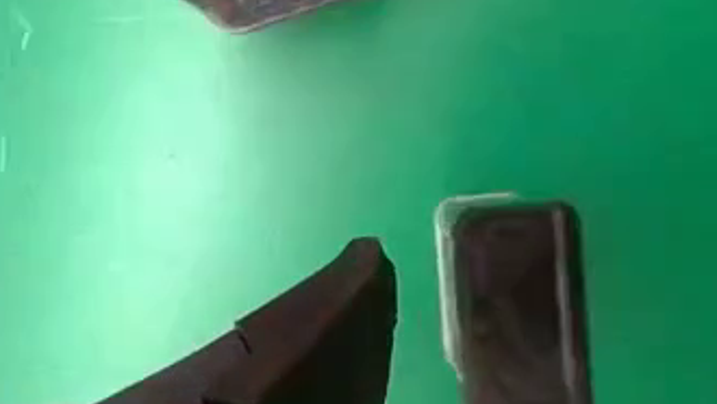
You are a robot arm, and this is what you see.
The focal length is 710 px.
Operator: camera to the point at <485, 385> distance pls
Measure in mm.
Robot: 165
Operator: Of the two, the point at <387, 292> and the point at <211, 101>, which one is farther back?
Robot: point at <211, 101>
Operator: At what distance from the camera does the point at <7, 135> appear (mm)?
Robot: 255
Operator: The point at <296, 103> is how far from the camera (mm)?
Robot: 249
Operator: the depth at the point at <574, 98> (mm)?
Robot: 243
Operator: Tell me how far into the scene the point at <98, 64> sits, measured from the camera. Measure in mm.
Robot: 252
